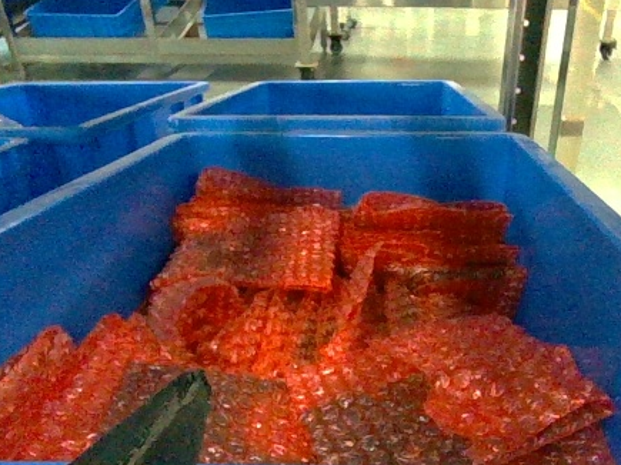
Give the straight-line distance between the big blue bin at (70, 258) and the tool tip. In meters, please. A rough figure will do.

Around 0.33 m.

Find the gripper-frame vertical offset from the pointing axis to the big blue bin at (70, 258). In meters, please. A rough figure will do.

0.11 m down.

